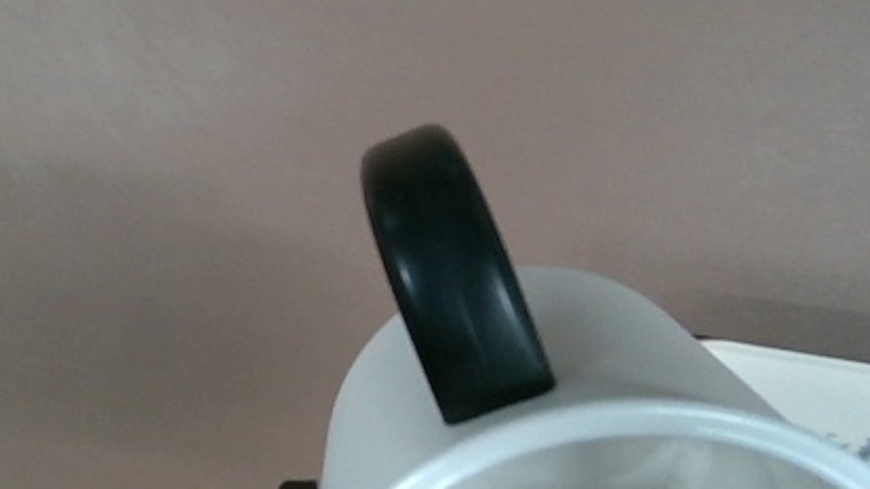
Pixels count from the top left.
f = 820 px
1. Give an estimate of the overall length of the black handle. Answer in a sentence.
In real life, the black handle is about 0.040 metres long.
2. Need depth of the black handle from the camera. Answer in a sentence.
From the lens, the black handle is about 0.108 metres away.
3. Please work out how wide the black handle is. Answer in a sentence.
To fit around the black handle, the fingers should spread 0.016 metres.
